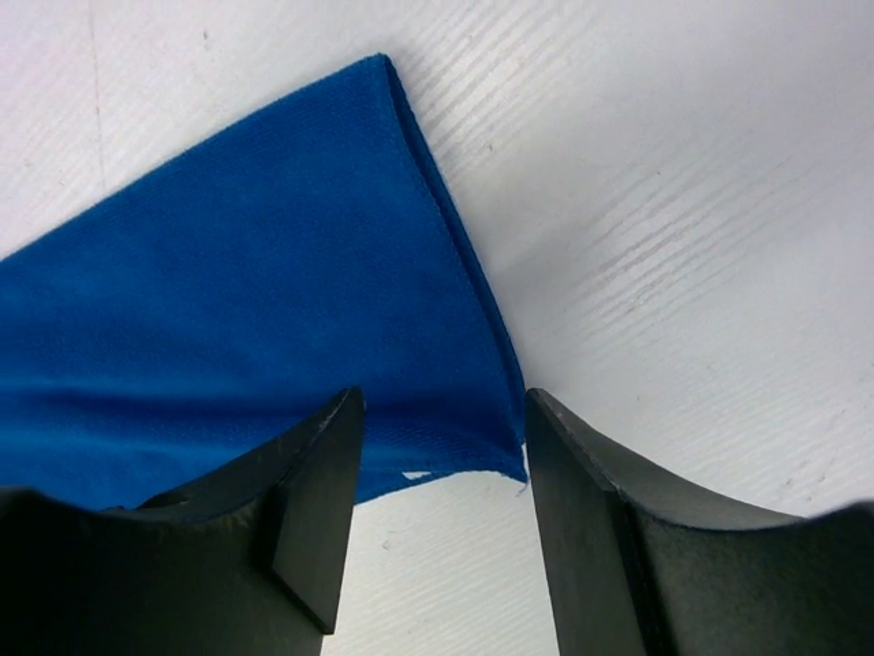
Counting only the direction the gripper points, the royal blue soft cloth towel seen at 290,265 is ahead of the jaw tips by 6.0 centimetres.
